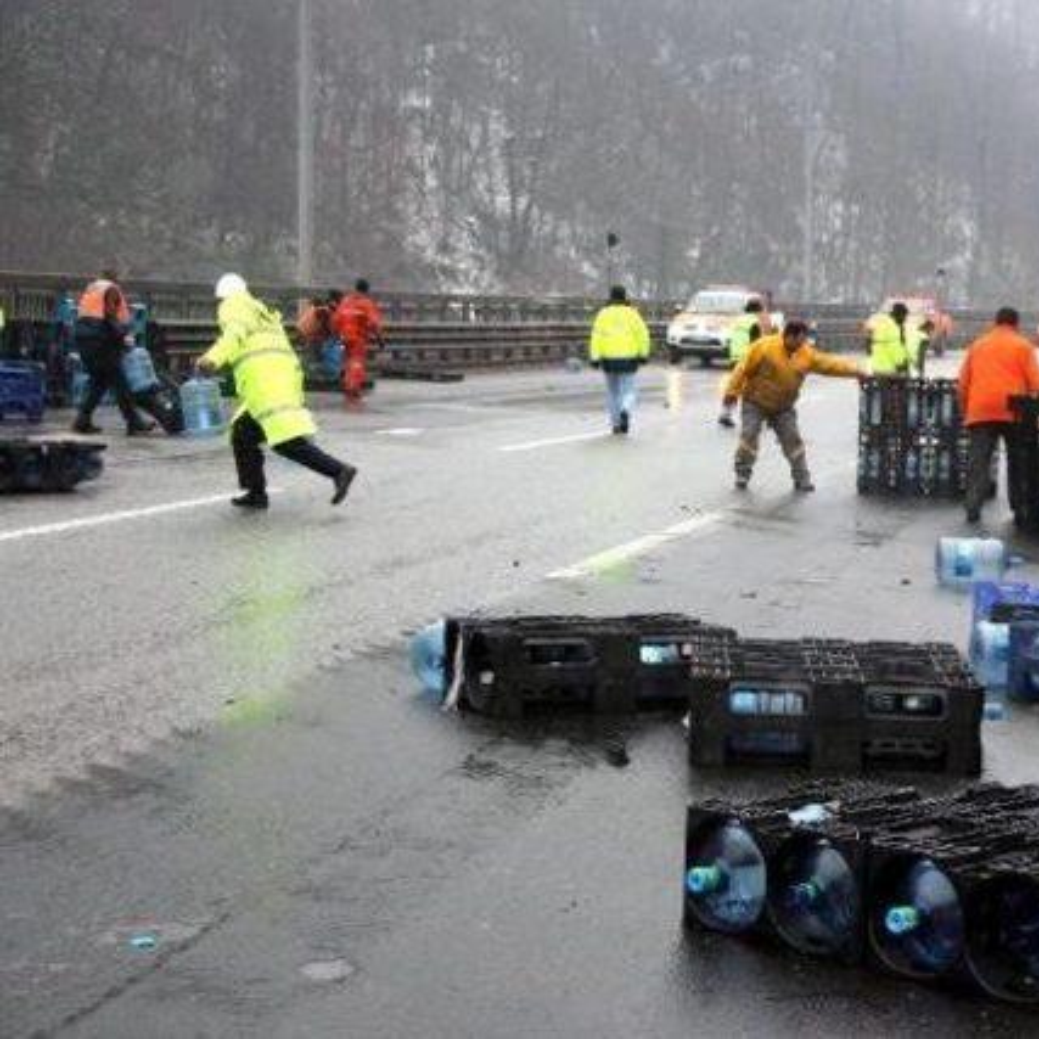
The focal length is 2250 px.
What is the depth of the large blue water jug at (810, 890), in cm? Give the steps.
Edges: (816, 838), (815, 956)
Actual span ≈ 28.6 cm
Span in the image = sqrt((816 - 815)^2 + (956 - 838)^2) = 118 px
Distance = focal length * actual span / span in the image = 2250 * 28.6 / 118 = 545.3 cm
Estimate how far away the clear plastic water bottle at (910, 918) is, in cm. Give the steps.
Edges: (919, 858), (919, 978)
Actual span ≈ 28.0 cm
Span in the image = 978 - 858 = 120 px
Distance = focal length * actual span / span in the image = 2250 * 28.0 / 120 = 525.0 cm
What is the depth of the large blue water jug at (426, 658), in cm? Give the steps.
Edges: (438, 619), (439, 698)
Actual span ≈ 31.5 cm
Span in the image = sqrt((439 - 438)^2 + (698 - 619)^2) = 79 px
Distance = focal length * actual span / span in the image = 2250 * 31.5 / 79 = 897.2 cm
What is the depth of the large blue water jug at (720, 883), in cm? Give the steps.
Edges: (730, 819), (729, 934)
Actual span ≈ 28.7 cm
Span in the image = sqrt((730 - 729)^2 + (934 - 819)^2) = 115 px
Distance = focal length * actual span / span in the image = 2250 * 28.7 / 115 = 561.5 cm
